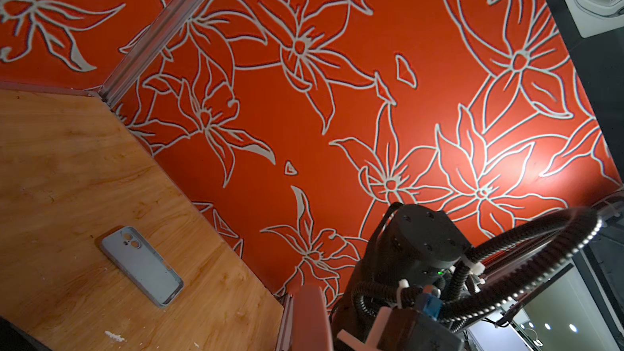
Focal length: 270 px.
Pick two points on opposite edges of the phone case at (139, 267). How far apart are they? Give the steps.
True size ~ 7.2 cm
Edge pixels: (129, 277), (156, 251)
Size in the image = sqrt((156 - 129)**2 + (277 - 251)**2) = 37 px
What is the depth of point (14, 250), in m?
0.344
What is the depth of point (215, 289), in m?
0.610
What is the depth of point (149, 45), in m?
0.660
